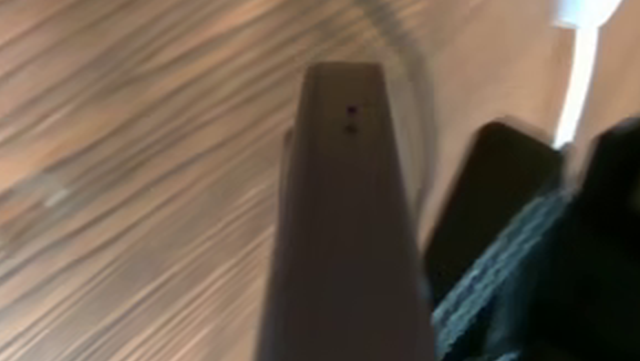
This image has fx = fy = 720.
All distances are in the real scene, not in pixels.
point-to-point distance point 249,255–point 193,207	4.4 cm
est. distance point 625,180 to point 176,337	16.1 cm
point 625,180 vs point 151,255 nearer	Point 625,180
